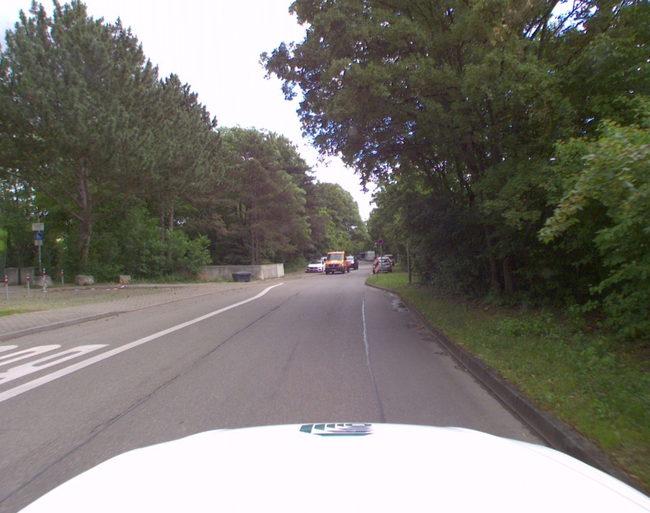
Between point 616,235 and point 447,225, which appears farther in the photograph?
point 447,225

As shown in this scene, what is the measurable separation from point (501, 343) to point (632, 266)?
1.98m

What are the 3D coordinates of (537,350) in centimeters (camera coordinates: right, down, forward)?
(264, 116, 543)

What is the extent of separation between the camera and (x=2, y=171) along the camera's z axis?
72.2ft

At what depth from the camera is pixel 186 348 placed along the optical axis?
7.74 m

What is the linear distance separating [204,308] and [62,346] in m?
6.09

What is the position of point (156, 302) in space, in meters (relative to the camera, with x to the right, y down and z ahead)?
(-6.14, 1.67, 16.12)

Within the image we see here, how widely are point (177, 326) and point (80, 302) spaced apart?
8.35m

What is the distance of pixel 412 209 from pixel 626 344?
9.79 m

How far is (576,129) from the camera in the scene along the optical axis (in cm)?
644

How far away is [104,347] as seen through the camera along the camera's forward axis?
25.8ft

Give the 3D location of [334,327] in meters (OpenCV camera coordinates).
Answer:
(0.22, 1.57, 9.85)

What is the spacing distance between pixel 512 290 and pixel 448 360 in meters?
4.67

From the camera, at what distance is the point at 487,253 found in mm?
10098

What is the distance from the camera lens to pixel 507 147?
350 inches

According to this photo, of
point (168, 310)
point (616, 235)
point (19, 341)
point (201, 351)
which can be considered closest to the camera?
point (616, 235)

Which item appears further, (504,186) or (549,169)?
(504,186)

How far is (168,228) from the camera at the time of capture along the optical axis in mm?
31989

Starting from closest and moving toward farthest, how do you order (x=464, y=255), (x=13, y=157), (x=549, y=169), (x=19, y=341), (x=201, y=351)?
(x=549, y=169) < (x=201, y=351) < (x=19, y=341) < (x=464, y=255) < (x=13, y=157)

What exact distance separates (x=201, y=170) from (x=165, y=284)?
6618 millimetres

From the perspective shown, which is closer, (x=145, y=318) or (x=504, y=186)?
(x=504, y=186)

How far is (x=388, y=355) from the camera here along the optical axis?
6918 mm

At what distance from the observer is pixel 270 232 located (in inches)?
1429
